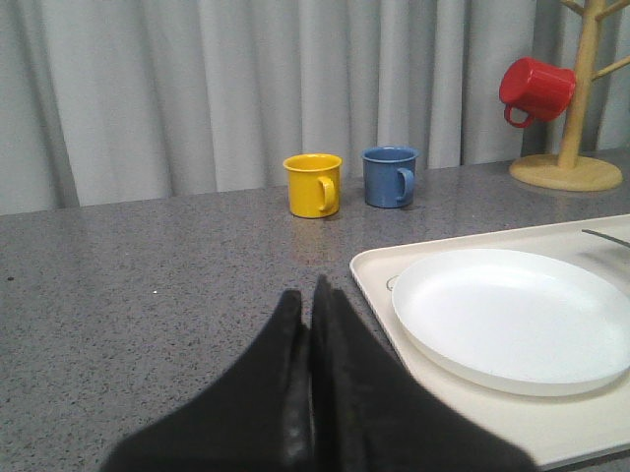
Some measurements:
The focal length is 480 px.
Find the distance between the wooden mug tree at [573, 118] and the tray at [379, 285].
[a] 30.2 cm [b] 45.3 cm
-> [b]
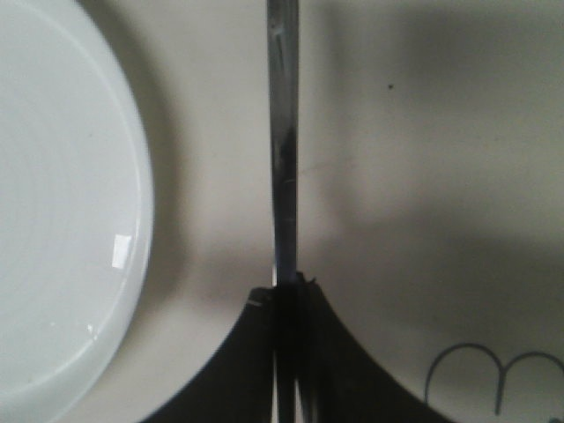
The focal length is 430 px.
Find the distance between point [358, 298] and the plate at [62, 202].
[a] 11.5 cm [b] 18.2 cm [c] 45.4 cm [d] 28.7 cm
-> [a]
